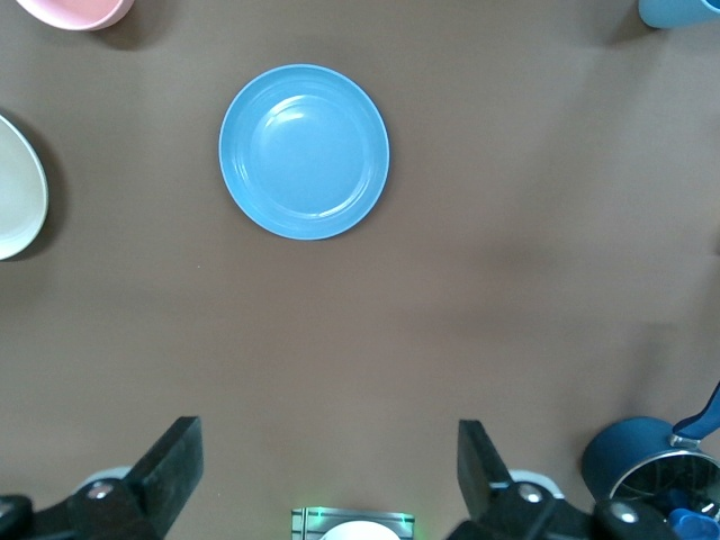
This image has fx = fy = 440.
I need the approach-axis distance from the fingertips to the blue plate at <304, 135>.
~14.9 inches
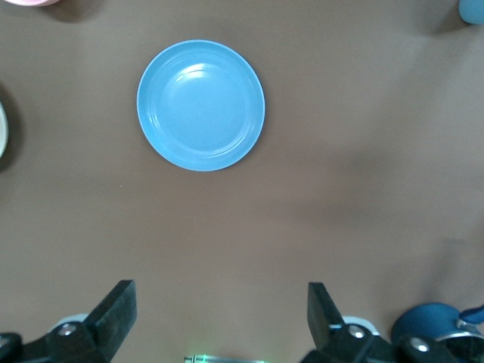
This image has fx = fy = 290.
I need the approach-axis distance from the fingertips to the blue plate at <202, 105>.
~12.9 inches
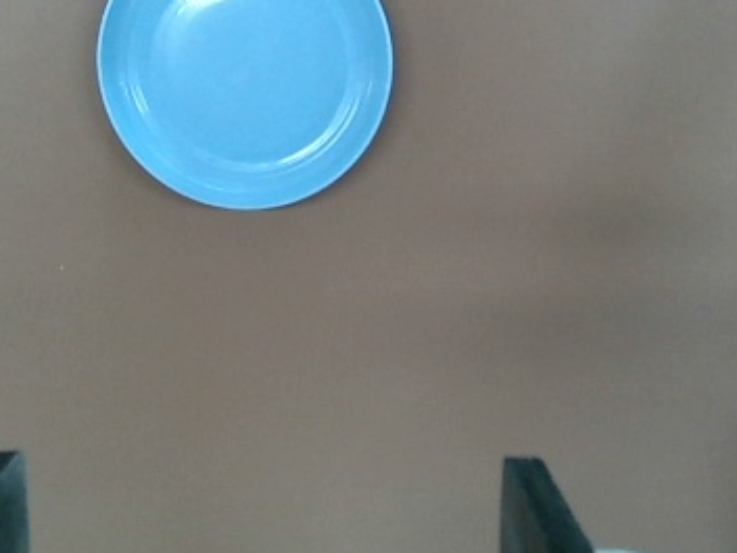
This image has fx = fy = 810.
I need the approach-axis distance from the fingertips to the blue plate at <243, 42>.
~16.3 inches
